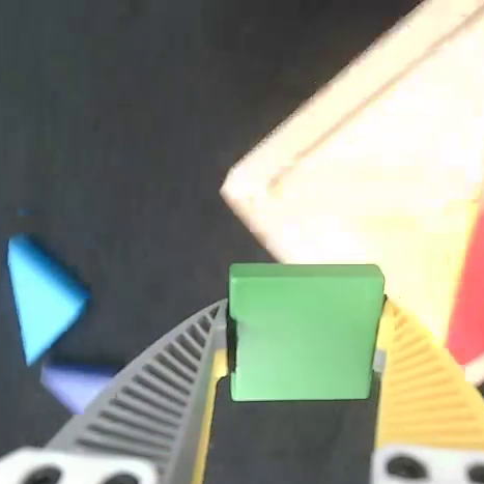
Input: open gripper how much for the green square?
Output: Approx. 0.035 m
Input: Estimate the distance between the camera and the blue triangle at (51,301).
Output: Approx. 0.169 m
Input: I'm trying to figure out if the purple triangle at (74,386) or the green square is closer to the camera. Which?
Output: The green square
